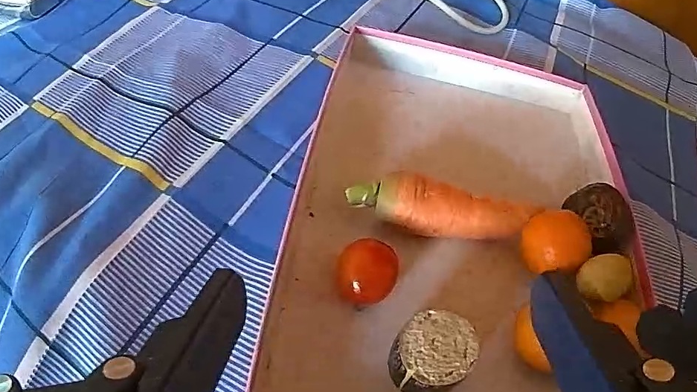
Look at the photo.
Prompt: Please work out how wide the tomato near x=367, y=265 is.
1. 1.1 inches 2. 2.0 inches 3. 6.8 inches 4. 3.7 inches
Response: 1

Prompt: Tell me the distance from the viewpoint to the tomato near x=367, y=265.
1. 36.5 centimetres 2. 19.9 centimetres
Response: 2

